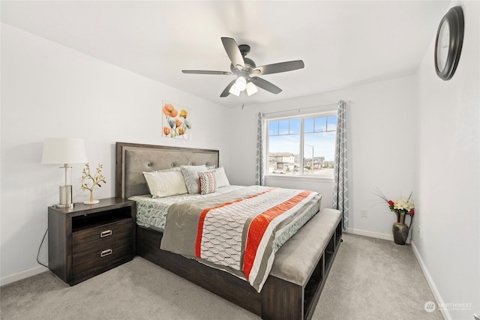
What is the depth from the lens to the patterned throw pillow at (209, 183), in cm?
301.9
